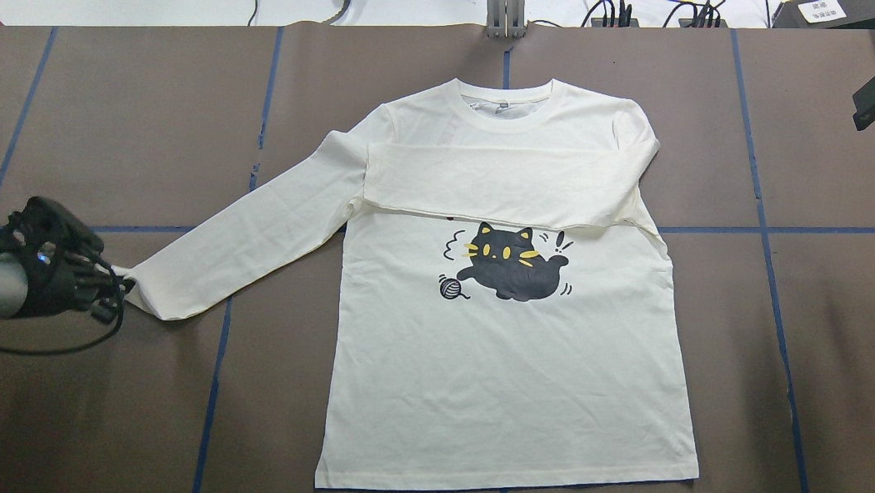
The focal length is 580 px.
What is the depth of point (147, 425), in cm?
78.9
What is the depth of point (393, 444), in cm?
78.1
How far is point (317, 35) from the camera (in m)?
1.026
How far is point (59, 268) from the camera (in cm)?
64.9
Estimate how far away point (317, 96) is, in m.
0.981
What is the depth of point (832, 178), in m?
0.937
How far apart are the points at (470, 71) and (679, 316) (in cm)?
54.9
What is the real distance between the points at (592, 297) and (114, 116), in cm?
84.6
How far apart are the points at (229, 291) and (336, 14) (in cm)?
66.7
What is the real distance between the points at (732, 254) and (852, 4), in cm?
63.2
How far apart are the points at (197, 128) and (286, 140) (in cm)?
15.8
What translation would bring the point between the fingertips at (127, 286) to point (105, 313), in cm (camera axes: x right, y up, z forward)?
3.7, -3.4, -9.5
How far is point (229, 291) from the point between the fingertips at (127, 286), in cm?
12.4
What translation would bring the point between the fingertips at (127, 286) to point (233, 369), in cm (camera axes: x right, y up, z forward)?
13.2, -11.5, 2.6
